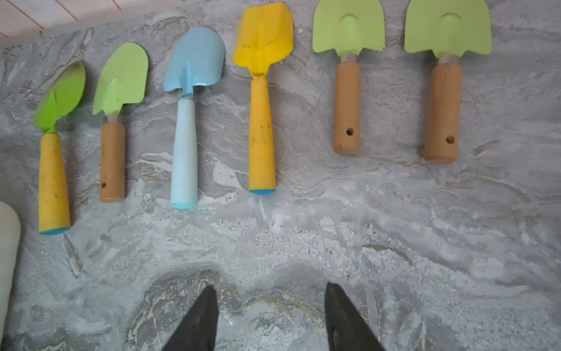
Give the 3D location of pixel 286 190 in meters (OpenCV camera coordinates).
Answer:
(0.005, 0.013, 0.239)

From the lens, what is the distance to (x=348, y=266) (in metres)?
0.219

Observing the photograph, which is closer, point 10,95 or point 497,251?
point 497,251

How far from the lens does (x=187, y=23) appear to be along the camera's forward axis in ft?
0.963

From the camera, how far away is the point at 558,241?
19.8cm

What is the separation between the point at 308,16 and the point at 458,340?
1.018 feet

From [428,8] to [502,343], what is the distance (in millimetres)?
274

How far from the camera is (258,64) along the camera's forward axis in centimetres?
23.6

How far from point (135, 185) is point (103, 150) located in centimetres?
4.6

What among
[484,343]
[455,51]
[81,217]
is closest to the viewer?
[484,343]

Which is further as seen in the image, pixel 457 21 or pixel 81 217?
pixel 81 217

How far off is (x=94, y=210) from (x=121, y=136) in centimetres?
8.2

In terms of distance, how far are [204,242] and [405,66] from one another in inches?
10.10

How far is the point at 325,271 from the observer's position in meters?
0.221

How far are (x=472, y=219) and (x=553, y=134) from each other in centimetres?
9.6

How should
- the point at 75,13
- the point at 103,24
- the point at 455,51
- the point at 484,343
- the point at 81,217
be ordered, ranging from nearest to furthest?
the point at 484,343 < the point at 455,51 < the point at 81,217 < the point at 103,24 < the point at 75,13

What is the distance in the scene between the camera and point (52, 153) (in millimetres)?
260

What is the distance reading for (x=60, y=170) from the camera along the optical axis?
26.3 cm

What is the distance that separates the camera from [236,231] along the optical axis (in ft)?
0.788

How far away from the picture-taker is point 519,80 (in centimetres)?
22.3

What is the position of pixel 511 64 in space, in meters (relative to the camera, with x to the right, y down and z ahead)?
(0.213, -0.096, 0.226)

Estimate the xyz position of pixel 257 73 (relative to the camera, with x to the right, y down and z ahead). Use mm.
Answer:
(-23, -94, 236)

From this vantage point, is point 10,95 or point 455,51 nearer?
point 455,51
